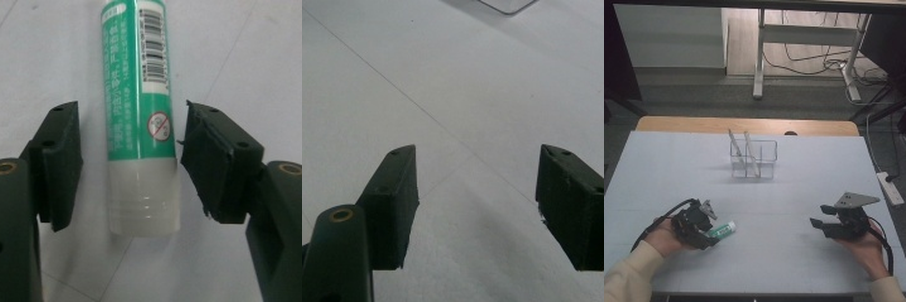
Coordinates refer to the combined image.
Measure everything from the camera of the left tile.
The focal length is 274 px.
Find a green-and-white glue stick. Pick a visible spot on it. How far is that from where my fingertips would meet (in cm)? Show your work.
Where the fingertips would meet: at (126, 139), depth ≈ 10.8 cm
Green-and-white glue stick: at (137, 113), depth ≈ 9.1 cm
Ahead = object depth − fingertip depth = 9.1 − 10.8 = -1.7 cm
Right of the fingertips ≈ 0.3 cm
Down from the fingertips ≈ -0.8 cm
Straight-line distance = √(ahead² + right² + down²) = √((-1.7)² + 0.3² + (-0.8)²) = 1.9 cm
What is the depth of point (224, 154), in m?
0.077
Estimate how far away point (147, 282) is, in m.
0.113
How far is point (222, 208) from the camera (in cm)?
8.2
